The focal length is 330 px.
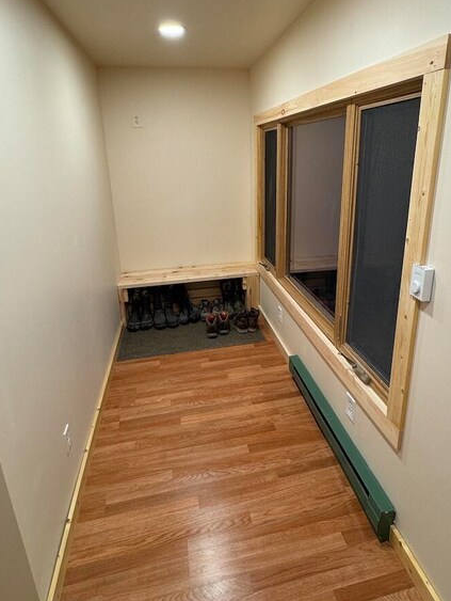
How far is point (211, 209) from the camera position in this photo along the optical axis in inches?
138

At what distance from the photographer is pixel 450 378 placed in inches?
42.3

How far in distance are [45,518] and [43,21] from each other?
2263mm

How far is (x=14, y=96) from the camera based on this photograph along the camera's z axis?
49.7 inches

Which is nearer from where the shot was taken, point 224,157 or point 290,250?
point 290,250

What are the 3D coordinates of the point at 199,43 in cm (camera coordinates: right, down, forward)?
(-19, -193, 225)

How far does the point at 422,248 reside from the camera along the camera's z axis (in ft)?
3.53

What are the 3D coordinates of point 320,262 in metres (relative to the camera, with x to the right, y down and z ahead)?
(0.70, -0.31, 2.38)

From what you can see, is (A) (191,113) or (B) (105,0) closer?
(B) (105,0)

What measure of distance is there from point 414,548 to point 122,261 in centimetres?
319

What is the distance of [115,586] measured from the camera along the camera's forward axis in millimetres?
1548

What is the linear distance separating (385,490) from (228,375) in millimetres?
1377

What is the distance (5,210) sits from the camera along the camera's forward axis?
3.90 feet

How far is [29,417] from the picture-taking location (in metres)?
1.35

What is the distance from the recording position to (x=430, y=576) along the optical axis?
1.37 metres

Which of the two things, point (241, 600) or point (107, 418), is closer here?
point (241, 600)

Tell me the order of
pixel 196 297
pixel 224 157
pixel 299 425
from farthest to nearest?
pixel 196 297
pixel 224 157
pixel 299 425

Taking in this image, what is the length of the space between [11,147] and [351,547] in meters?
2.14

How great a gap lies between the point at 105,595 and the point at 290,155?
103 inches

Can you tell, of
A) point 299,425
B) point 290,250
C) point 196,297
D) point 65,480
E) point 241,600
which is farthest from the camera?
point 196,297

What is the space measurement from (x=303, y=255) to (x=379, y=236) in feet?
4.00

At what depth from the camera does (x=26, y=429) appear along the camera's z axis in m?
1.32

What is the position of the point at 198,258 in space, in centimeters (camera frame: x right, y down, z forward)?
(-28, -51, 371)
